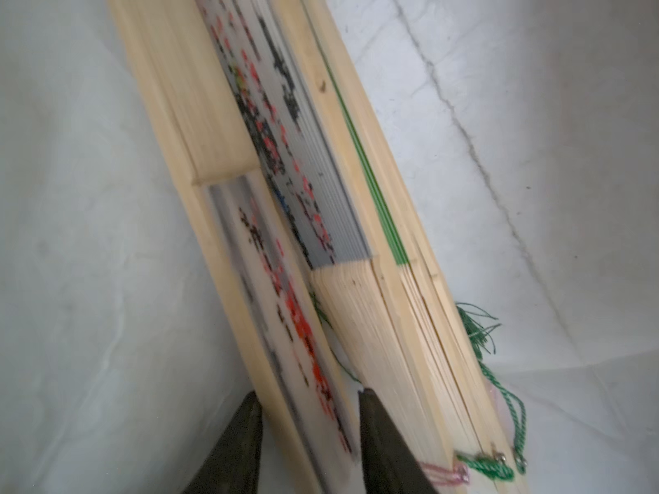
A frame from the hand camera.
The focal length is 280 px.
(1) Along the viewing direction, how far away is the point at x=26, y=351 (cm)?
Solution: 5.8 cm
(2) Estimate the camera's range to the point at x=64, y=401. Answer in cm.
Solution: 6.1 cm
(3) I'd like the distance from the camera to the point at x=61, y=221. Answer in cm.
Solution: 6.5 cm
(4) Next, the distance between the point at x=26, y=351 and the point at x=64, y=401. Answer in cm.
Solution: 1.4 cm
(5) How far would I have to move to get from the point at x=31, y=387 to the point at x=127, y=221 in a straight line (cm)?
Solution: 4.2 cm
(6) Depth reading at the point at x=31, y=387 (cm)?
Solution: 5.7 cm
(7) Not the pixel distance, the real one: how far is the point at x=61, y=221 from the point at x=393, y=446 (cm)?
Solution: 9.8 cm
